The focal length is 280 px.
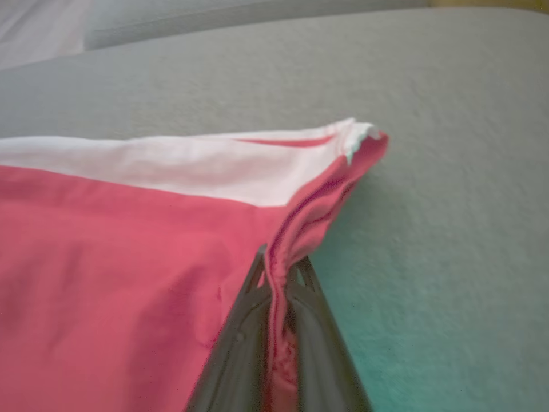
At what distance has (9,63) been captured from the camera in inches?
47.35

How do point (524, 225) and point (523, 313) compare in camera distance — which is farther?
point (524, 225)

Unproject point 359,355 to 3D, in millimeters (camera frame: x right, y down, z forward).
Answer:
(36, 64, 115)

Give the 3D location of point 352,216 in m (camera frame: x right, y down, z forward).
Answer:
(0.041, 0.005, 0.149)

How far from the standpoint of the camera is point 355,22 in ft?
0.90

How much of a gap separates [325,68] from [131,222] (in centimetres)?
18.1

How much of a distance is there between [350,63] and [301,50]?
0.05 meters

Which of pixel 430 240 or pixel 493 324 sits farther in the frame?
pixel 430 240

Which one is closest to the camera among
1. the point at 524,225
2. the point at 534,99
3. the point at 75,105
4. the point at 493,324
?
the point at 493,324

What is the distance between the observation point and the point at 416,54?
230 mm

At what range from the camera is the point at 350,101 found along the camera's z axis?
200 mm

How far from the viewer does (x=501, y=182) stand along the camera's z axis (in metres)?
0.15

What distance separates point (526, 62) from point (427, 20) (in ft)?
0.31

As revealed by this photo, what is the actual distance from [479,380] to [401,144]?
0.421ft

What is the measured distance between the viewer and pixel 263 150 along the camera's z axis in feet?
0.52

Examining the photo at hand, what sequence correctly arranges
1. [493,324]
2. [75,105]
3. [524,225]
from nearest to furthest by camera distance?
[493,324] < [524,225] < [75,105]

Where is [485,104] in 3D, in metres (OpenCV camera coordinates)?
(0.142, -0.068, 0.189)

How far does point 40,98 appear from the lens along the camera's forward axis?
25.0 centimetres

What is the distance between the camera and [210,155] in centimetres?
15.9

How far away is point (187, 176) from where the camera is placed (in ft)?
0.52

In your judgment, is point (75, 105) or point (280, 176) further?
point (75, 105)

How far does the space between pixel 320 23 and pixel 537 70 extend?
18.3 cm

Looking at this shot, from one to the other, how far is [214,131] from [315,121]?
0.07 metres
